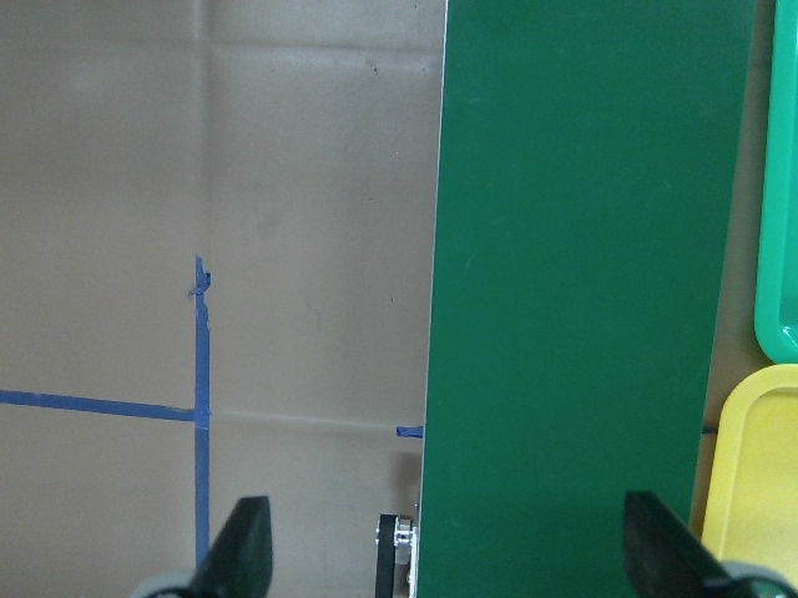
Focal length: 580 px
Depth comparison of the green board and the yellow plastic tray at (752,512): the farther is the yellow plastic tray.
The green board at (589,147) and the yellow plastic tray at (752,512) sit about 10.8 in from each other.
